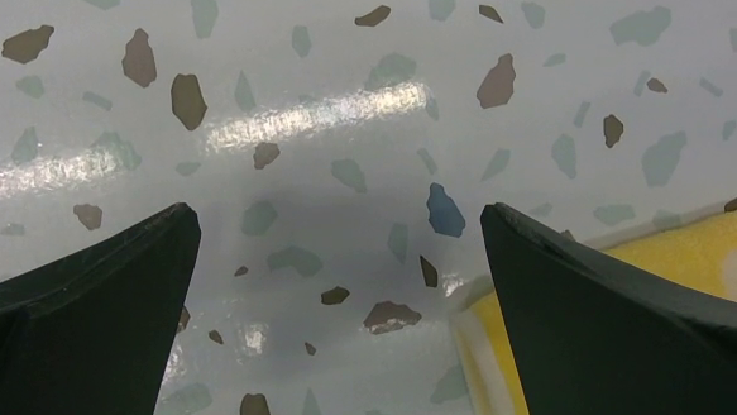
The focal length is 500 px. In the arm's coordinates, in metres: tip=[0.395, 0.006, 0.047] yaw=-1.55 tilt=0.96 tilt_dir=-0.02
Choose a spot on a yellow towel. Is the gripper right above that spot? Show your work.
Yellow towel: at (695, 254)
Going straight down, the gripper lands at: (333, 212)
Error right in the picture ≈ 0.132 m
Error up in the picture ≈ -0.016 m
Picture right, in the arm's axes = (cos(yaw), sin(yaw)) = (cos(-1.55), sin(-1.55)) = (0.021, -1.000)
Picture up, in the arm's axes = (-sin(yaw), cos(yaw)) = (1.000, 0.021)
Move = error right × picture right + error up × picture up = 0.132 × (0.021, -1.000) + (-0.016) × (1.000, 0.021) = (-0.013, -0.132) m
Target = tip + move = (0.395, 0.006) + (-0.013, -0.132) = (0.382, -0.126) m
Distance to move = √((-0.013)² + (-0.132)²) = 0.133 m
Lined up (within 0.02 m)? 0.133 ≥ 0.02, so no
